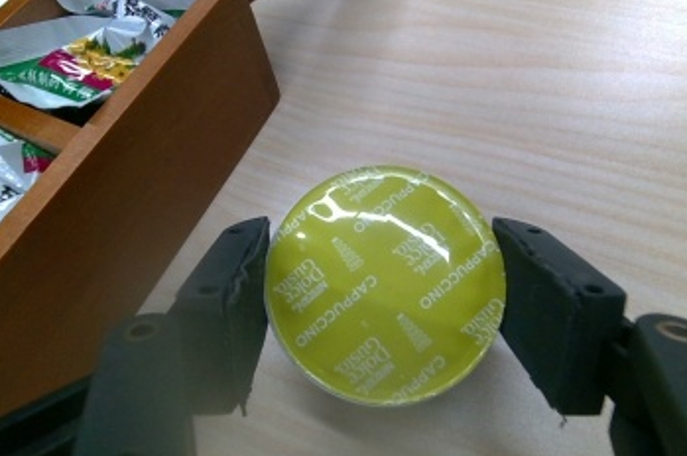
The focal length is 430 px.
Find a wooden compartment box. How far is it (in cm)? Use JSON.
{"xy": [62, 272], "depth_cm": 10.6}
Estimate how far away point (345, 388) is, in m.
0.079
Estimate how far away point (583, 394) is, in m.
0.071
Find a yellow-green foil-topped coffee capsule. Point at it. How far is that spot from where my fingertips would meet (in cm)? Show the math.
Where the fingertips would meet: pixel (375, 248), depth ≈ 11.2 cm
Yellow-green foil-topped coffee capsule: pixel (384, 285), depth ≈ 8.1 cm
Ahead = object depth − fingertip depth = 8.1 − 11.2 = -3.1 cm
Right of the fingertips ≈ -0.1 cm
Down from the fingertips ≈ 0.5 cm
Distance = √(ahead² + right² + down²) = √((-3.1)² + (-0.1)² + 0.5²) = 3.1 cm
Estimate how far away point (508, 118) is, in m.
0.152
